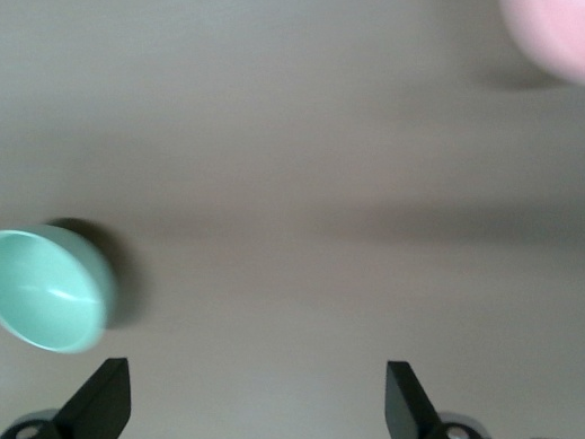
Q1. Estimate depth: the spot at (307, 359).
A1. ~44 centimeters

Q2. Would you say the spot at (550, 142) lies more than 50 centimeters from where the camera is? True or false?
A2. false

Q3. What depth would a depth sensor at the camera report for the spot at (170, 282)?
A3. ~44 centimeters

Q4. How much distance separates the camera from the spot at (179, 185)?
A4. ~39 centimeters

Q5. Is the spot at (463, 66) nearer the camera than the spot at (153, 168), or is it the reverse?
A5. the spot at (463, 66)

